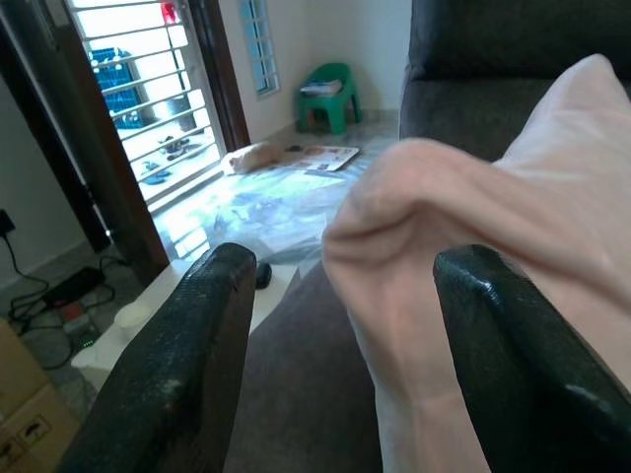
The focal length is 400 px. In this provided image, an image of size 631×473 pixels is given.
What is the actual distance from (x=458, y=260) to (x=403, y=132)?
2.027ft

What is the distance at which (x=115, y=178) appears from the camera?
2.989 ft

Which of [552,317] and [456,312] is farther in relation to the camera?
[456,312]

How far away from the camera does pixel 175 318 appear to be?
6.6 cm

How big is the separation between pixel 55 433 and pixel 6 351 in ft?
0.725

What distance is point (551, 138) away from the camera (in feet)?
1.025

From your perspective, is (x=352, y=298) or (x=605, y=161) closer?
(x=352, y=298)

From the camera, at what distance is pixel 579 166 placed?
25.8 centimetres

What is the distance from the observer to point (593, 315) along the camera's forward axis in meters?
0.166

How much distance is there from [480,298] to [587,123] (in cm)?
33.1

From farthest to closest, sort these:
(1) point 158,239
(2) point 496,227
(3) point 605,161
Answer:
(1) point 158,239
(3) point 605,161
(2) point 496,227

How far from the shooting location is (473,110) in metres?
0.585

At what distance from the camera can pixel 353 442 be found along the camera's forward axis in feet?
1.012

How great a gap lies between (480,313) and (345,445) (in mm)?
276

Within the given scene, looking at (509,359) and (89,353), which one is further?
(89,353)

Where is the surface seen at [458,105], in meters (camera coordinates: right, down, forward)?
(0.212, -0.191, 0.597)

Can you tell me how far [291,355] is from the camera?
0.378 meters

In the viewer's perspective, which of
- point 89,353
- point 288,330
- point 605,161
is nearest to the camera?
point 605,161

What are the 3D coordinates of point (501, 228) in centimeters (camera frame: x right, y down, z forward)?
(7.8, -0.2, 16.8)

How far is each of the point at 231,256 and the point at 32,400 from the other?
3.243 ft

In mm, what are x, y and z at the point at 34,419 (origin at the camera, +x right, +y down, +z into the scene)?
(-593, 390, 829)

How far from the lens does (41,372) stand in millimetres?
842

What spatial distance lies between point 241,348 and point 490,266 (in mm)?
55
